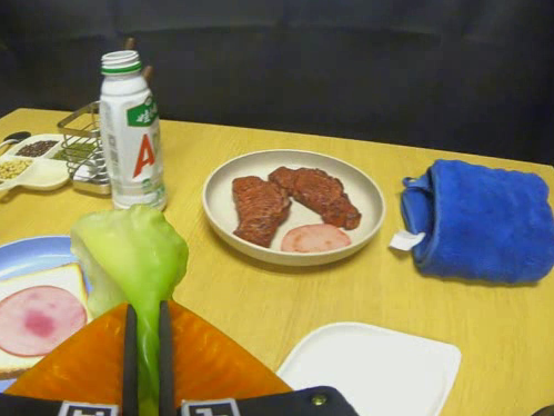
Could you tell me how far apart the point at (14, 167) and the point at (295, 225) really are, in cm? 41 cm
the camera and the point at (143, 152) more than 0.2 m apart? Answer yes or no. Yes
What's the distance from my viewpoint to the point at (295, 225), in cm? 39 cm
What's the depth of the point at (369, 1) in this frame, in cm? 49 cm
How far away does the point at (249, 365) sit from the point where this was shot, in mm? 102 mm
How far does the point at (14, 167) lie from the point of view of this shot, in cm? 42 cm
